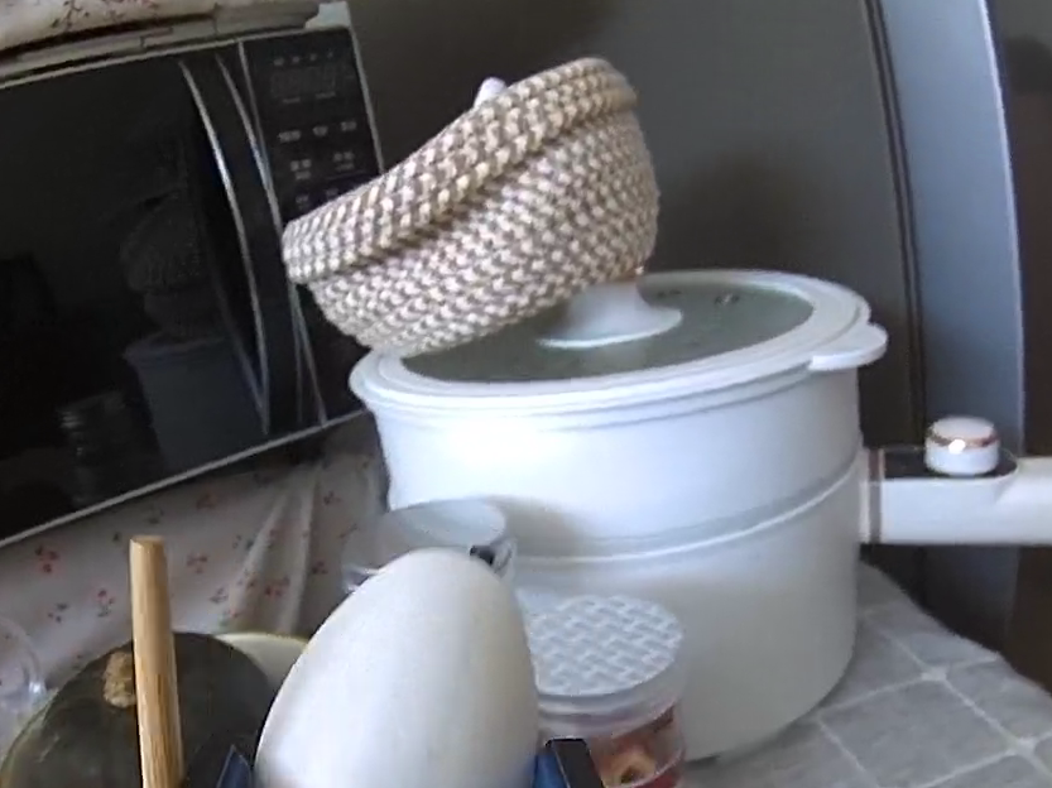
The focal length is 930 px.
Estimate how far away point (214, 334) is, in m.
0.53
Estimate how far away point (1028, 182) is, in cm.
40.4
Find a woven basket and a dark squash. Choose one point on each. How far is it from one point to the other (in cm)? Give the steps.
Woven basket: pixel (526, 202), depth: about 34.1 cm
Dark squash: pixel (70, 778), depth: about 31.3 cm
Gap across the image: about 27.4 cm
Depth gap = 34.1 - 31.3 = 2.8 cm
Distance = sqrt(gap across the image^2 + depth gap^2) = sqrt(27.4^2 + 2.8^2) = 27.5 cm
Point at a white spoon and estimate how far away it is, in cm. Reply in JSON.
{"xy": [399, 738], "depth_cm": 11.6}
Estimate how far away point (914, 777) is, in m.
0.34
